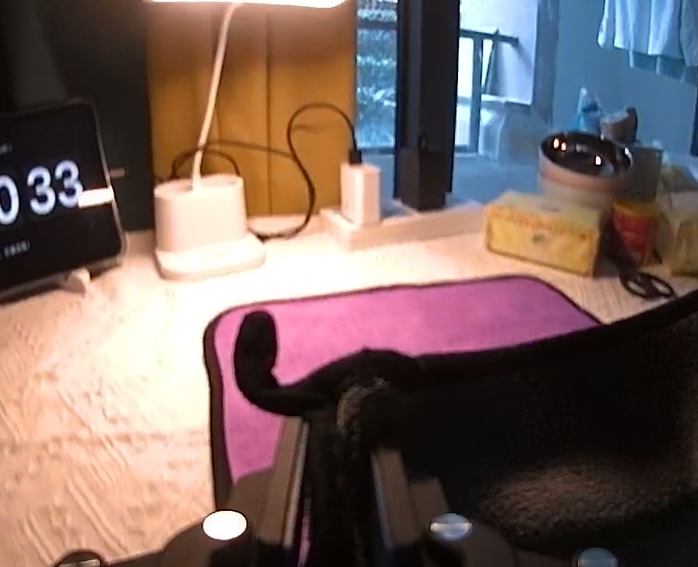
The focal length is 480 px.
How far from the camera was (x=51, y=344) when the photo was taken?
1.026ft

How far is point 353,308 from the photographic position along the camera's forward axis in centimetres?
36.9

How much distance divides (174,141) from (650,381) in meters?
0.484

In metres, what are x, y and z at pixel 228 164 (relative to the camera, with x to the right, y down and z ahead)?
(-0.131, -0.132, 0.502)

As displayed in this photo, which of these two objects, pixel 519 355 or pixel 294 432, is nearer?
pixel 294 432

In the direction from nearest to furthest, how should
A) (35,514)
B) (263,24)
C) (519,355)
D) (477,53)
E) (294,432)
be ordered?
(294,432), (519,355), (35,514), (263,24), (477,53)

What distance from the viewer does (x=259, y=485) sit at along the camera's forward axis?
0.296ft

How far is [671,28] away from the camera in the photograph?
1334 mm

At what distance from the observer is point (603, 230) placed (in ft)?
1.580

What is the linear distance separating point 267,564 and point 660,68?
2.265 metres

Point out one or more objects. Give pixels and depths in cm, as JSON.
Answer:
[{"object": "lit desk lamp", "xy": [213, 219], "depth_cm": 45.1}, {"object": "charger", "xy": [361, 192], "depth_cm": 47.1}]

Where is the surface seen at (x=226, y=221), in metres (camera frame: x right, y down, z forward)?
(-0.121, -0.062, 0.460)

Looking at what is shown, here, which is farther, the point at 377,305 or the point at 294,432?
the point at 377,305

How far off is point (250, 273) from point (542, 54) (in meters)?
2.283

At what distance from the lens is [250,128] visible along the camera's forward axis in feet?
1.616

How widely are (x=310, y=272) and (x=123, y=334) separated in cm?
18.0

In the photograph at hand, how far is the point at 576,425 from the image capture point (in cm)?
13.5

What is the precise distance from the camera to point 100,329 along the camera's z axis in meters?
0.337
